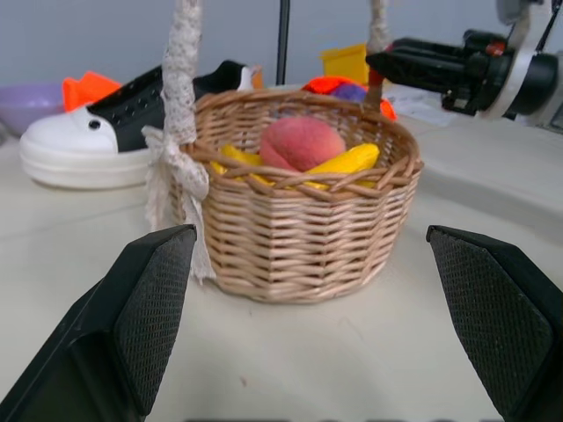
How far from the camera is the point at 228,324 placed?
225mm

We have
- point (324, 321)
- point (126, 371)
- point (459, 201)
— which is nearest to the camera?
point (126, 371)

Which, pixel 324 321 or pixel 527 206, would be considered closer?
pixel 324 321

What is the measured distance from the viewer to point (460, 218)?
359 millimetres

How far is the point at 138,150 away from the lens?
371 millimetres

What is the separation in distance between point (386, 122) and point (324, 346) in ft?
0.661

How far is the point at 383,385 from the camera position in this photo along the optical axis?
194 mm

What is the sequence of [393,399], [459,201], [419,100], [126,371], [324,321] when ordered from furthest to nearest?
[419,100] > [459,201] > [324,321] > [393,399] > [126,371]

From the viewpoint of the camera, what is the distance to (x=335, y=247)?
22.4cm

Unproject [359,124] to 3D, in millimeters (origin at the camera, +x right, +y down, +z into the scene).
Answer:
(75, -85, 333)

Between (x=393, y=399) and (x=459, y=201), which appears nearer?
(x=393, y=399)

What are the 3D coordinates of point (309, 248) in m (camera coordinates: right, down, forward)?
(0.018, 0.022, 0.219)

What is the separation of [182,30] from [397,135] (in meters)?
0.189

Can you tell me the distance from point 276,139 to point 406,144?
0.102 meters

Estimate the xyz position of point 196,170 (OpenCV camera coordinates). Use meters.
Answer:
(-0.050, -0.025, 0.207)

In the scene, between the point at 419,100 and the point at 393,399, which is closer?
the point at 393,399

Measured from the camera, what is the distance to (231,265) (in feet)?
0.767

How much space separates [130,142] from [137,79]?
3.21 inches

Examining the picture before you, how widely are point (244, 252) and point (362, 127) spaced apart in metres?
0.182

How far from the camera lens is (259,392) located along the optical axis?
186 mm

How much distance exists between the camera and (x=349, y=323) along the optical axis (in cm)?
23.1

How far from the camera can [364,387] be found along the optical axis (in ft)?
0.632

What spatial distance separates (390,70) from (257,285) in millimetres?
200
